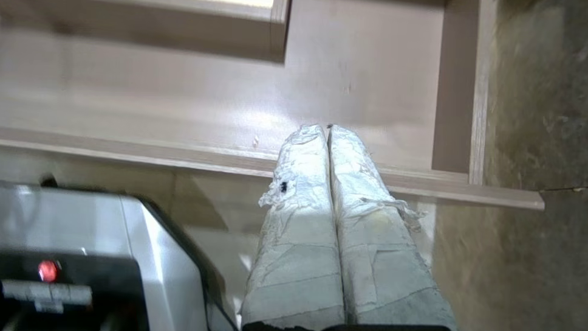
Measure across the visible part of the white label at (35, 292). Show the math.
True size ≈ 13.1 cm
Edges: (2, 290), (91, 296)
Size in the image = sqrt((91 - 2)^2 + (296 - 290)^2) = 89 px
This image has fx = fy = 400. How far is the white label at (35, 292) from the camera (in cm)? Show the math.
Distance from the camera = focal length * true size / size in the image = 400 * 13.1 / 89 = 58.9 cm
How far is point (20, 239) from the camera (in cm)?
56.6
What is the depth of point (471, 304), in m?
0.67
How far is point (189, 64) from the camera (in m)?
0.60
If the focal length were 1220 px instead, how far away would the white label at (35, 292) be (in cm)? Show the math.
Distance from the camera = focal length * true size / size in the image = 1220 * 13.1 / 89 = 179.6 cm
